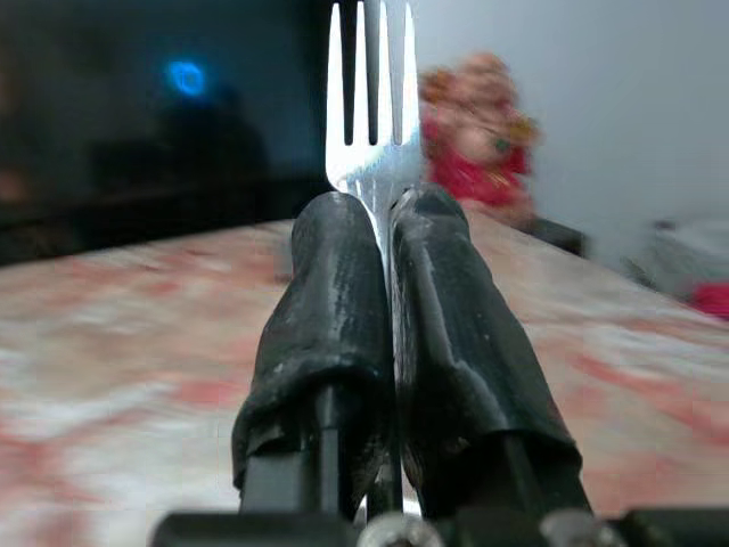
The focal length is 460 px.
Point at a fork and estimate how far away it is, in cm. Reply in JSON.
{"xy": [376, 171], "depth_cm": 10.5}
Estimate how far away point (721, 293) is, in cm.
69.5
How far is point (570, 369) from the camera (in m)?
0.38
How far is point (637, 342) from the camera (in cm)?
41.0
